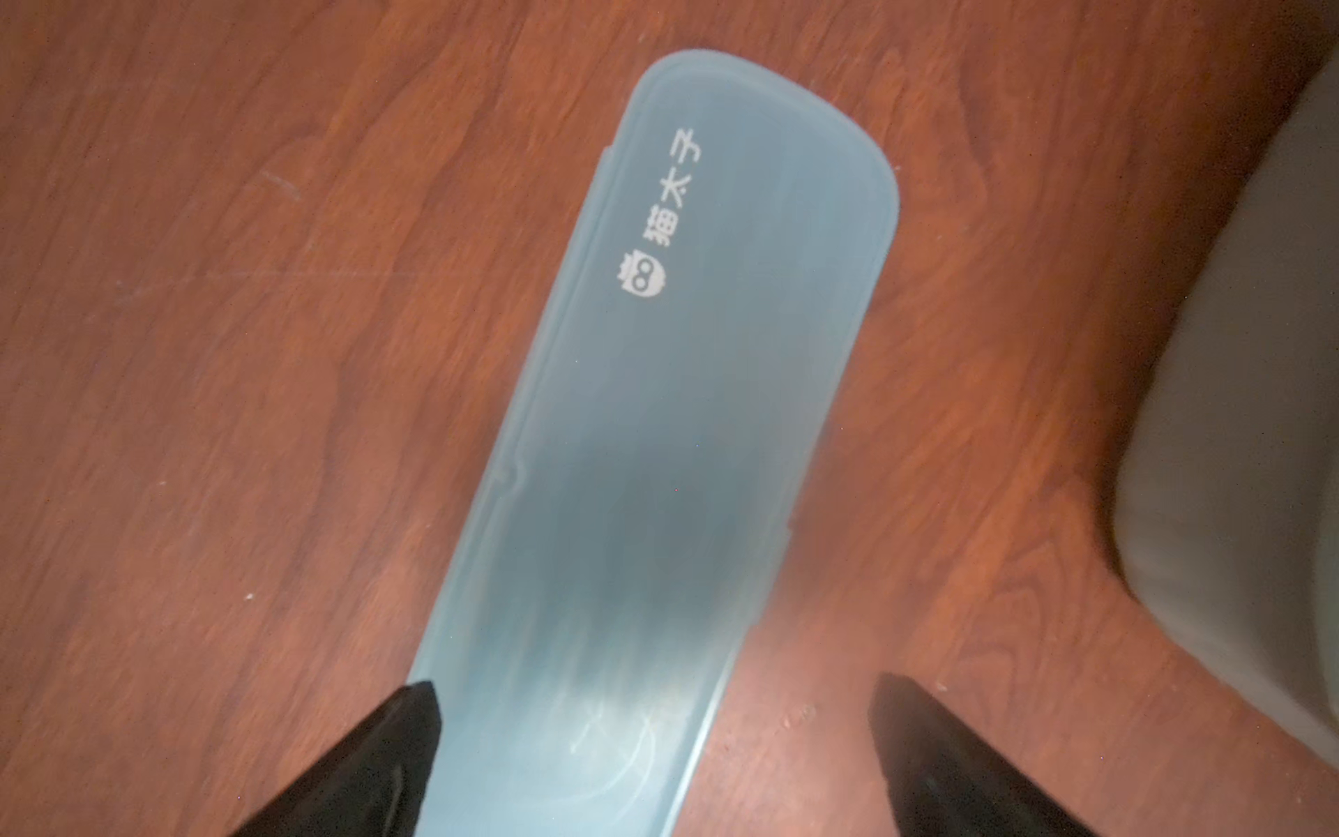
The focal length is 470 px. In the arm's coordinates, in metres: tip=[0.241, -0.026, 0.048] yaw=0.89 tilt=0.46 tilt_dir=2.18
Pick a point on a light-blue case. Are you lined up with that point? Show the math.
Light-blue case: pixel (621, 550)
Going straight down, the gripper lands at: (645, 630)
Gap right in the image ≈ -0.006 m
Gap up in the image ≈ 0.020 m
Image right, in the arm's axes = (cos(yaw), sin(yaw)) = (cos(0.89), sin(0.89)) = (0.629, 0.777)
Image up, in the arm's axes = (-sin(yaw), cos(yaw)) = (-0.777, 0.629)
Move = gap right × image right + gap up × image up = -0.006 × (0.629, 0.777) + 0.020 × (-0.777, 0.629) = (-0.019, 0.008) m
Goal = tip + move = (0.241, -0.026) + (-0.019, 0.008) = (0.222, -0.018) m
Length of the move = √((-0.019)² + 0.008²) = 0.021 m
Lined up (within 0.02 m)? 0.021 ≥ 0.02, so no
